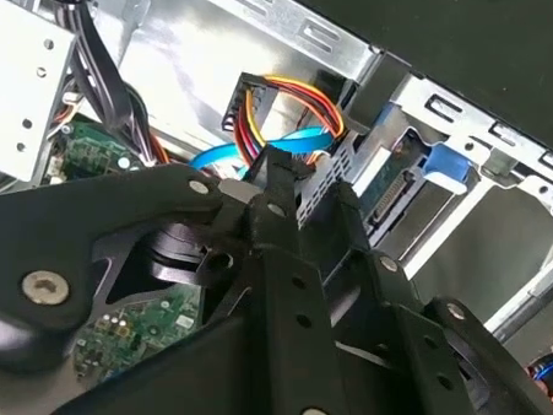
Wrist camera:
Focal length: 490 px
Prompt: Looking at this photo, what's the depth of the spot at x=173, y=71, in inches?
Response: around 12.7 in

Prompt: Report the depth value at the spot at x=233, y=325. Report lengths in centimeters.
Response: around 8.2 cm

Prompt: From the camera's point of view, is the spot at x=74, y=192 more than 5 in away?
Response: nope

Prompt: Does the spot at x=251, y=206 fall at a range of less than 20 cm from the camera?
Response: yep

